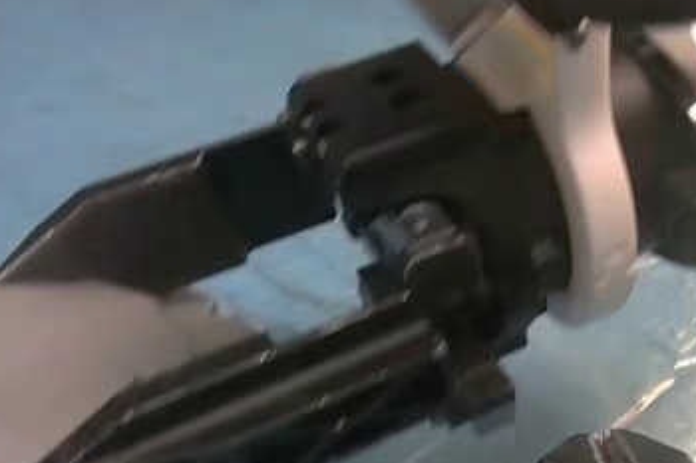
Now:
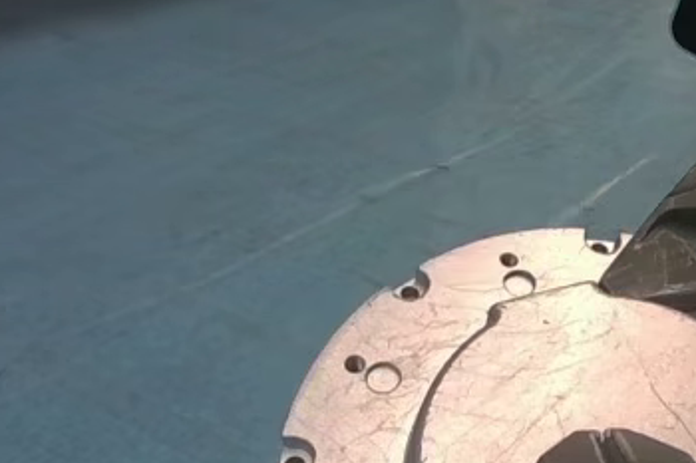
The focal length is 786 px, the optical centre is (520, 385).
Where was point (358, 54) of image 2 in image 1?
[332, 65]
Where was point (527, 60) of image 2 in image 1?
hidden
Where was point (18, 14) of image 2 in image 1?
out of view
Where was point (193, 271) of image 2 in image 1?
hidden
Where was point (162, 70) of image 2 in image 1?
[152, 43]
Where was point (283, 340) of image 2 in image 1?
hidden
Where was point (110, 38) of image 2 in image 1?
[118, 4]
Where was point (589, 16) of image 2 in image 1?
hidden
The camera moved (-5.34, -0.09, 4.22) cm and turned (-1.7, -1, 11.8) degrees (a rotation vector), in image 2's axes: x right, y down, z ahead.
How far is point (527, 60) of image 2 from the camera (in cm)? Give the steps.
Same point in image 1: hidden, so can't triangulate
Depth by eye ≈ 39.2 cm
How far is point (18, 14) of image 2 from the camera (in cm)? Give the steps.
Same point in image 1: out of view, so can't triangulate
Depth by eye ≈ 43.2 cm
